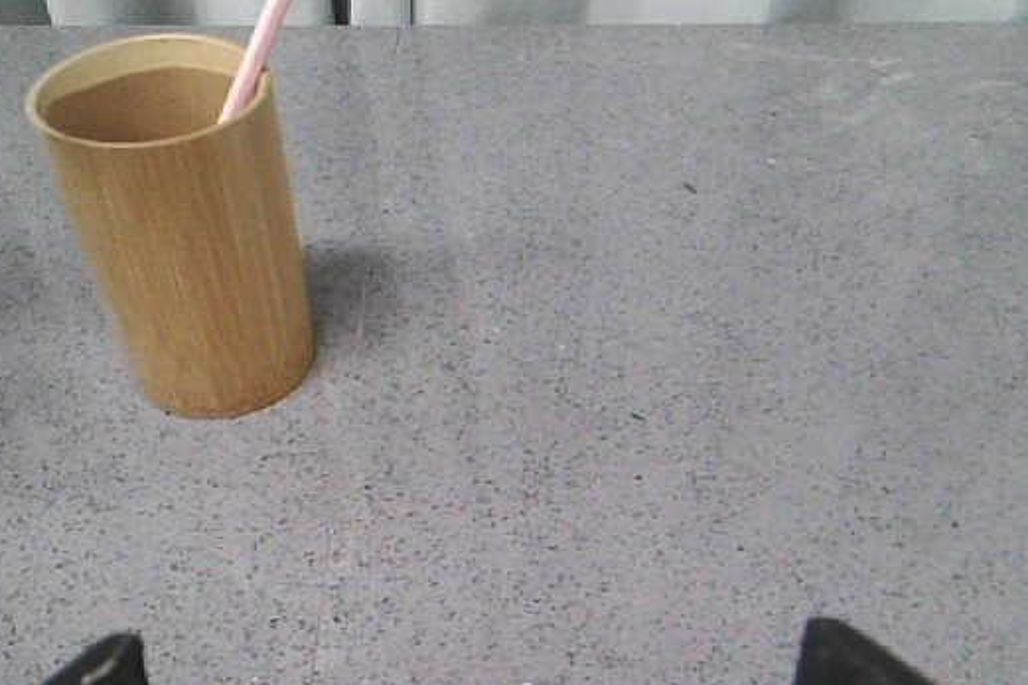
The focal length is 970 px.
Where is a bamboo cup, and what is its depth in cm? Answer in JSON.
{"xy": [190, 241], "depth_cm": 34.0}
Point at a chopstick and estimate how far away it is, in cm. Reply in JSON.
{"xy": [261, 42], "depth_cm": 33.6}
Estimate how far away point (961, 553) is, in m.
0.356
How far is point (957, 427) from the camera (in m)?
0.399
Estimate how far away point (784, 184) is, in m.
0.520
